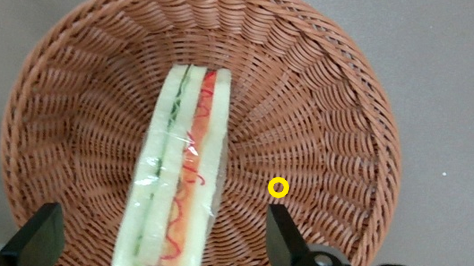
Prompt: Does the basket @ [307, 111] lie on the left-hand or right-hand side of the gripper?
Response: right

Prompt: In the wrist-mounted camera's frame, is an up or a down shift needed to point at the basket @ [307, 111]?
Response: up

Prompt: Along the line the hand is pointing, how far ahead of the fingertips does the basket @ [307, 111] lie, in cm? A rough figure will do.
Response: 12 cm

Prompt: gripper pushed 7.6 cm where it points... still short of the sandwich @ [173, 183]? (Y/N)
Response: N

